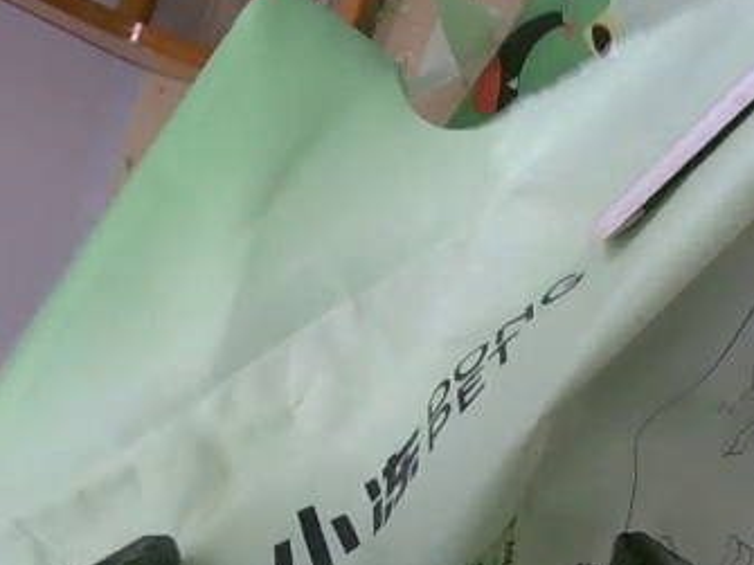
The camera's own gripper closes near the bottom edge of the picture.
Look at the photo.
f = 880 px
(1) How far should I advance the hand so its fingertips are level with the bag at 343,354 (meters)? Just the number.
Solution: 0.022
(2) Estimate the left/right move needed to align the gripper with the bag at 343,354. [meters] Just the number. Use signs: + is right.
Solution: -0.008
